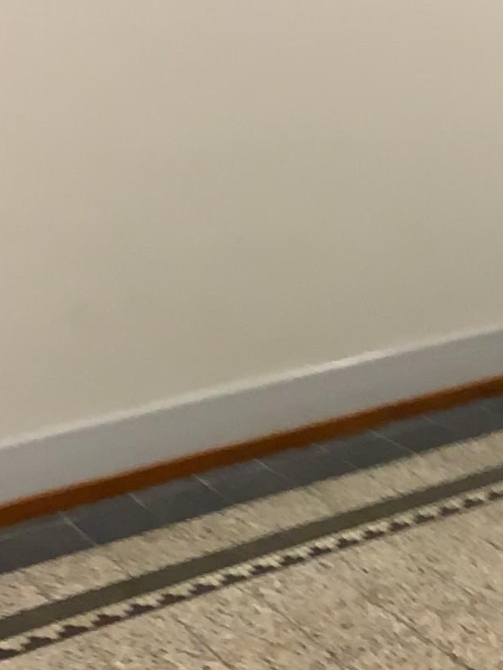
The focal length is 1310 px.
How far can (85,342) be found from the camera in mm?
3551

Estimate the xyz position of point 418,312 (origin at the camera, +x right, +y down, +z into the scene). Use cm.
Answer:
(53, -7, 411)

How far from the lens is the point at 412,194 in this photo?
399cm

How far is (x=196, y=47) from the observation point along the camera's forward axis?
11.5ft

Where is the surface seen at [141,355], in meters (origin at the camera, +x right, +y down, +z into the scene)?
(-0.31, 0.06, 3.65)

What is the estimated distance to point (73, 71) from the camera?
3.35 m

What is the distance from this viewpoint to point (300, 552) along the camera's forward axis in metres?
3.22

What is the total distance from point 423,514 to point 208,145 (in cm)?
116

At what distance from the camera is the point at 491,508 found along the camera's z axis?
339 cm

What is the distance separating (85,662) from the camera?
277cm

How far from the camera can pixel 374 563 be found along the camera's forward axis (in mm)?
3136

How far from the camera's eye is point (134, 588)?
308 centimetres

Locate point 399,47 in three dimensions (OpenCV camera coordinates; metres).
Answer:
(0.44, -0.85, 3.84)
